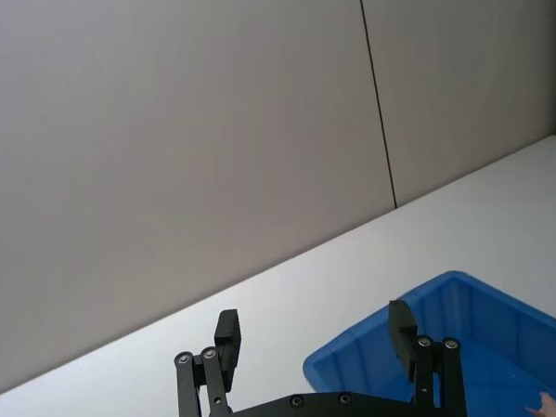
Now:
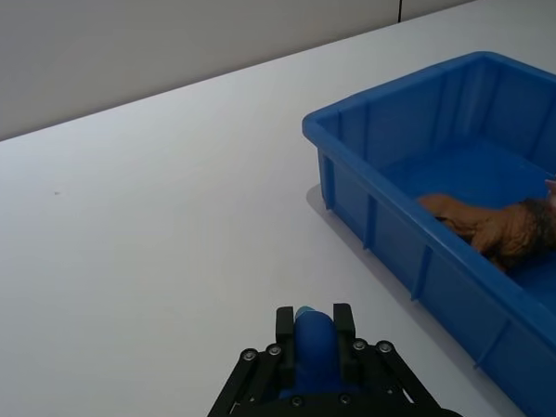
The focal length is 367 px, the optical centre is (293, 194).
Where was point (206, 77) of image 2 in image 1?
[234, 283]
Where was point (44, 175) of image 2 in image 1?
[96, 406]
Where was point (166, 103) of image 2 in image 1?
[200, 316]
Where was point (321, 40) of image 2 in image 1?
[330, 235]
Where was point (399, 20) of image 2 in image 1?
[396, 206]
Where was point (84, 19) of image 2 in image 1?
[138, 258]
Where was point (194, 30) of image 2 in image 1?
[222, 249]
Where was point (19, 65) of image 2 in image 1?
[86, 300]
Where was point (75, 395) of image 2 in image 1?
out of view
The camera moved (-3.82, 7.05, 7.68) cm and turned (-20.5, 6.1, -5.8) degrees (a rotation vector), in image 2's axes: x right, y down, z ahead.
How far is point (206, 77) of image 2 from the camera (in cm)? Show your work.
In image 1: (234, 283)
Lens distortion: small
Corrected for the turn = (234, 283) rotated by (20.5, -6.1, 5.8) degrees = (192, 142)
Disparity in y = 142 − 77 = 65 px
Pixels from centre = 142 − 194 = -52 px
Depth = (focal length × move down − pixels from centre × move ahead) / disparity = (367 × 7.05 − (-52) × 7.68) / 65 = (2587.35 − (-399.36)) / 65 = 2986.71 / 65 = 45.9 cm
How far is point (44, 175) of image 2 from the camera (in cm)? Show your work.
In image 1: (96, 406)
Lens distortion: small
Corrected for the turn = (96, 406) rotated by (20.5, -6.1, 5.8) degrees = (57, 243)
Disparity in y = 243 − 175 = 68 px
Pixels from centre = 243 − 194 = 49 px
Depth = (focal length × move down − pixels from centre × move ahead) / disparity = (367 × 7.05 − 49 × 7.68) / 68 = (2587.35 − 376.32) / 68 = 2211.03 / 68 = 32.5 cm
